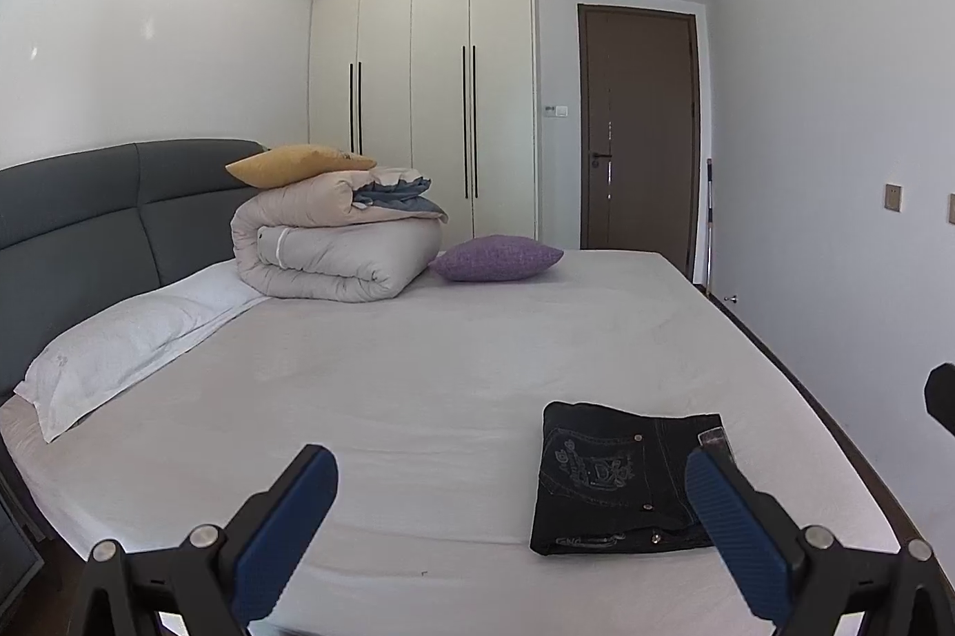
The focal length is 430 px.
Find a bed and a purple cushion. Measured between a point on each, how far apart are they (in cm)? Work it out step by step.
Bed: pixel (407, 384), depth: about 83.3 cm
Purple cushion: pixel (496, 258), depth: about 148.3 cm
Difference in the image plane: about 38.8 cm
Depth difference = 148.3 - 83.3 = 65.0 cm
Distance = sqrt(difference in the image plane^2 + depth difference^2) = sqrt(38.8^2 + 65.0^2) = 75.7 cm
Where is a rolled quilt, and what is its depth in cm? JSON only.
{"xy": [331, 253], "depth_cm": 130.4}
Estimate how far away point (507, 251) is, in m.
1.491
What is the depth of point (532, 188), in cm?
288.1
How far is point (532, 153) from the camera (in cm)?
280.1
